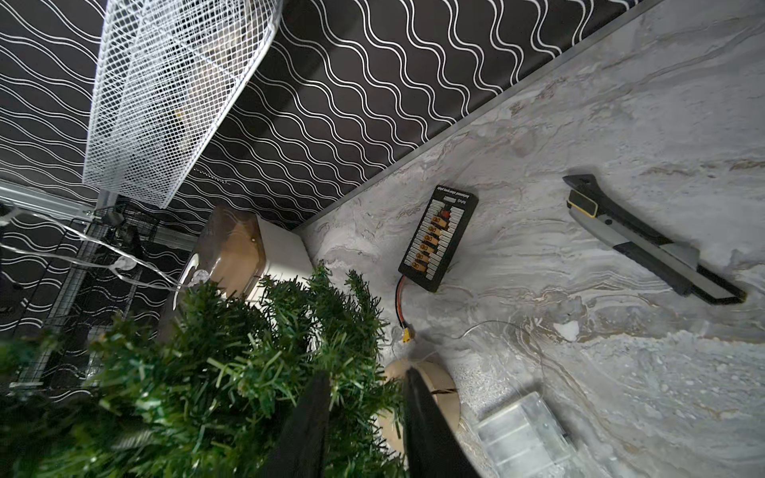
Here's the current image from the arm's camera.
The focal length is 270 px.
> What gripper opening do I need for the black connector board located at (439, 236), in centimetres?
about 7.0 cm
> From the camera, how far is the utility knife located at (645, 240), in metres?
about 0.242 m
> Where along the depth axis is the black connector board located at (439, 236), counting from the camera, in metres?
about 0.395 m
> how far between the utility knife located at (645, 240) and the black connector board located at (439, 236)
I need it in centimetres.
about 21.3 cm
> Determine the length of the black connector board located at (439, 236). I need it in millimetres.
about 145 mm
